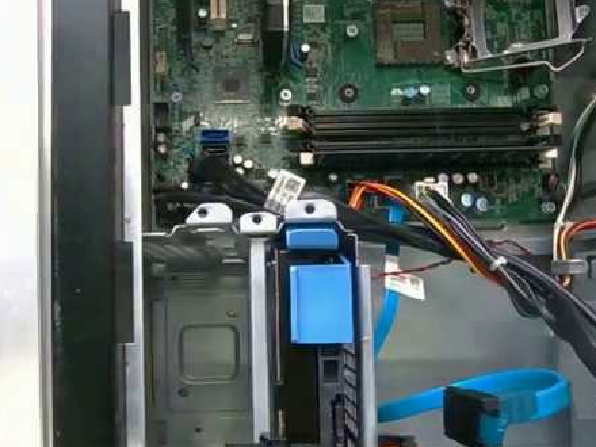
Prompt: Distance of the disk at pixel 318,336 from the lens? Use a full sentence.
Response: In this image, the depth of the disk at pixel 318,336 is roughly 7.0 in.

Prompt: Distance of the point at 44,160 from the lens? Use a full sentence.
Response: In this image, the depth of the point at 44,160 is roughly 13.3 in.

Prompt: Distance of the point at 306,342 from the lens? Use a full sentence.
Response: In this image, the depth of the point at 306,342 is roughly 7.0 in.

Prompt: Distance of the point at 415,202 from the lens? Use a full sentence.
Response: In this image, the depth of the point at 415,202 is roughly 11.2 in.

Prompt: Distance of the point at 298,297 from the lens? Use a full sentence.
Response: In this image, the depth of the point at 298,297 is roughly 7.1 in.

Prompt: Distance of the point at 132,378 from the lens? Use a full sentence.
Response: In this image, the depth of the point at 132,378 is roughly 6.4 in.

